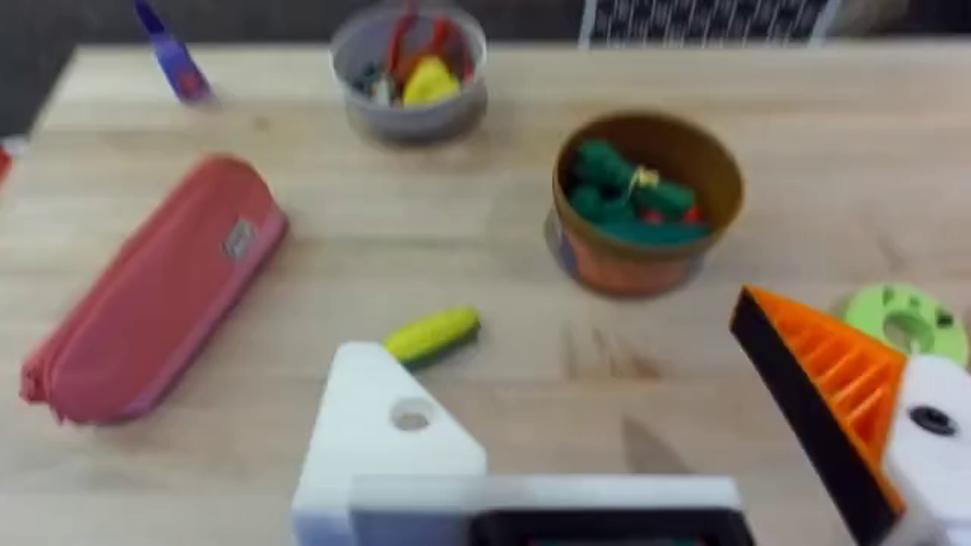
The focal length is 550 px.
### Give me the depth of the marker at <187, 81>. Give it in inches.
That's 23.8 inches.

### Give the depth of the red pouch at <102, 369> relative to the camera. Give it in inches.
The red pouch at <102, 369> sits about 15.5 inches away.

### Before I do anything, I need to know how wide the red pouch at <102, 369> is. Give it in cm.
Roughly 9.3 centimeters.

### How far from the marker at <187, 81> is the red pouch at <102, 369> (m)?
My estimate is 0.355 meters.

